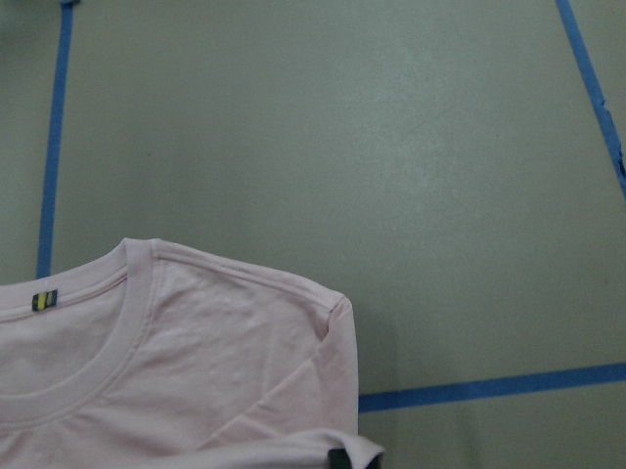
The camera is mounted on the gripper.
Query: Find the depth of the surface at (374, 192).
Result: 310 millimetres.
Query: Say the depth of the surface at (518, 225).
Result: 295 millimetres.
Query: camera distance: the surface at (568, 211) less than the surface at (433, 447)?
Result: Nope.
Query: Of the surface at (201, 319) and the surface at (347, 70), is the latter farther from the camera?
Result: Yep.
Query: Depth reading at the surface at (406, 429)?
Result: 259 millimetres.
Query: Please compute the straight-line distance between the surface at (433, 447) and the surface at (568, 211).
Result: 172 millimetres.
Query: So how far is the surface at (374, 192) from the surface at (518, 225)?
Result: 96 millimetres.
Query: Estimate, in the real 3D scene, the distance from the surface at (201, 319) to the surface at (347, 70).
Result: 212 millimetres.
